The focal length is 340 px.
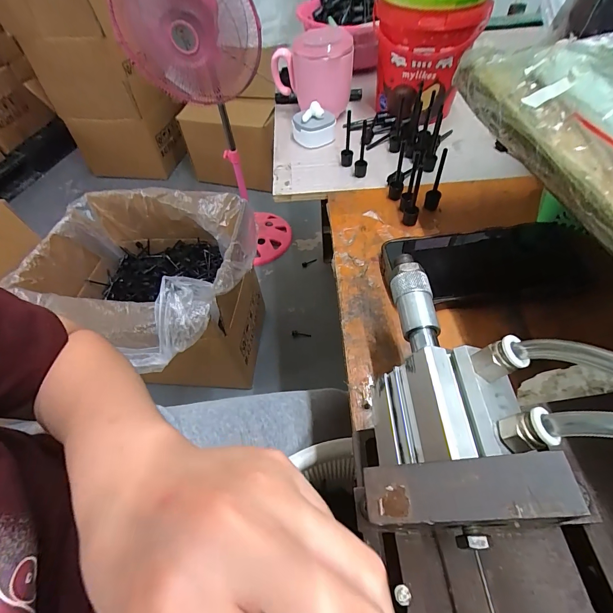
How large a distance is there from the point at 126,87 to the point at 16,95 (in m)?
0.743

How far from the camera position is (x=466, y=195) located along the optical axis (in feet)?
1.209

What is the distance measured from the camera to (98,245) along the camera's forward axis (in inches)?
36.14

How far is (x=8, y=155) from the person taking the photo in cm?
172.6

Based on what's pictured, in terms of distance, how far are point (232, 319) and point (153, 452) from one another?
64.6 cm

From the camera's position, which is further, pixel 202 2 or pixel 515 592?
pixel 202 2

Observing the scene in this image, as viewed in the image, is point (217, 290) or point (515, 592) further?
point (217, 290)

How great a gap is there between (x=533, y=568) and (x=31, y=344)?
308 millimetres

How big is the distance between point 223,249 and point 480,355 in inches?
30.52

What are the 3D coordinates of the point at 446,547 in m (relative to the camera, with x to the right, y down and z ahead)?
(0.069, 0.119, 0.166)

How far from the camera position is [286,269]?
1.283 meters

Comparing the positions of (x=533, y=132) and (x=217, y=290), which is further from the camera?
(x=217, y=290)

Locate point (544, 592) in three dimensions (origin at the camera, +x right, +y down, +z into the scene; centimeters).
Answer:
(10.3, 12.4, 14.7)

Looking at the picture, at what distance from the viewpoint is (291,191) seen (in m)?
0.400

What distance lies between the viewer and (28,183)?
1741 millimetres

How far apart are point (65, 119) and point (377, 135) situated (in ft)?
6.004

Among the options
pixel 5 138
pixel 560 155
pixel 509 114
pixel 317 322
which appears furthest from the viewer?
pixel 5 138

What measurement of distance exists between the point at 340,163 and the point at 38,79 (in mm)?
1845

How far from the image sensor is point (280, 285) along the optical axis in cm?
124.5

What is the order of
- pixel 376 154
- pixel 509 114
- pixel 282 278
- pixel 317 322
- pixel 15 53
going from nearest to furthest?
1. pixel 509 114
2. pixel 376 154
3. pixel 317 322
4. pixel 282 278
5. pixel 15 53

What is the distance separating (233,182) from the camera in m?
1.582

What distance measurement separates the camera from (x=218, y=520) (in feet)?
0.319

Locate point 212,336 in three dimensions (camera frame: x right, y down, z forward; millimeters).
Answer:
(-216, 69, 775)
